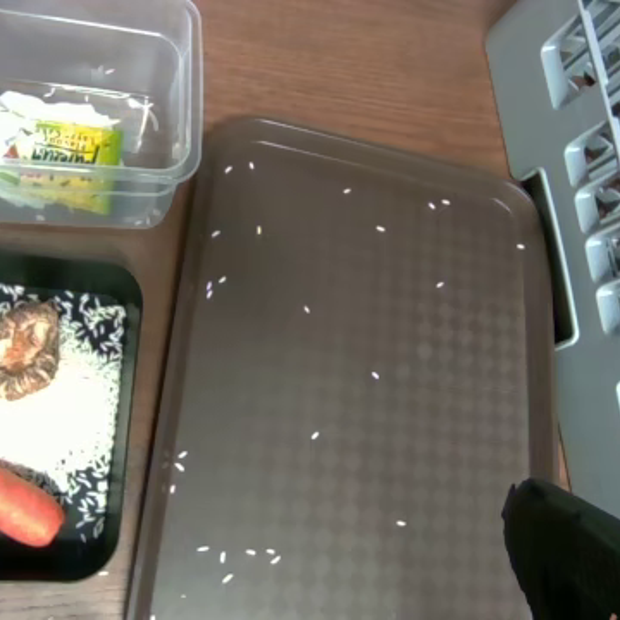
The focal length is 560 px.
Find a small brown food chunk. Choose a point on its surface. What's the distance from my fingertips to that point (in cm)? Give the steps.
Where the fingertips would meet: at (239, 509), depth: about 9.5 cm
Small brown food chunk: at (21, 371), depth: about 33.6 cm
Ahead = object depth - fingertip depth = 33.6 - 9.5 = 24.1 cm
Right of the fingertips: about -13.4 cm
Down from the fingertips: about 0.2 cm
Total distance = sqrt(ahead^2 + right^2 + down^2) = sqrt(24.1^2 + (-13.4)^2 + 0.2^2) = 27.6 cm
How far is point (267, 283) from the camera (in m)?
0.414
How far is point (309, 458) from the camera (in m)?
0.387
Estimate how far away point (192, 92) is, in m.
0.332
